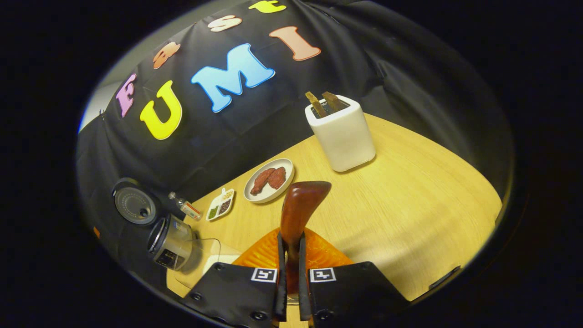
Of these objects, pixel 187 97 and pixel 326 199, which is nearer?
pixel 326 199

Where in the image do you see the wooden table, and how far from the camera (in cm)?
(410, 192), 20.9 cm

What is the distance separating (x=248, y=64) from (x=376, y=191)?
788 mm

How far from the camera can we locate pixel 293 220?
0.096 m

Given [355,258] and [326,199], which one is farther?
[326,199]

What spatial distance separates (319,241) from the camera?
0.106m

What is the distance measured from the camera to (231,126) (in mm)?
665

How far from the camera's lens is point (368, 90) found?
63.1 cm

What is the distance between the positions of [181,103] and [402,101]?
1.155m

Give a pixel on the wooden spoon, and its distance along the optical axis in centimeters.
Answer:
(298, 213), 9.4 centimeters

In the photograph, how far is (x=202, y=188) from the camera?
0.793 metres

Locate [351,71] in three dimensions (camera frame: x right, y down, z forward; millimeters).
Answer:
(322, -591, 579)

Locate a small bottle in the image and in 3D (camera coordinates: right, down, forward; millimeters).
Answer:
(184,207), at (-510, 217, 512)

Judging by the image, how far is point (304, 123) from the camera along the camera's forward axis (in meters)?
0.733

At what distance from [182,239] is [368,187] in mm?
585

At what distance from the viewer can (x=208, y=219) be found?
0.500m

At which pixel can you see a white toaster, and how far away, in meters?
(342, 134), 0.276 meters

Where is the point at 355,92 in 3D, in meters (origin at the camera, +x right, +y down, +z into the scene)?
(0.353, -0.480, 0.671)

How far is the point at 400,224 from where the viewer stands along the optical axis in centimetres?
17.6

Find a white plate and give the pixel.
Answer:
(269, 180)

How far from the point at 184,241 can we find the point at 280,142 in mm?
692

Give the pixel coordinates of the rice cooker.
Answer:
[171, 241]
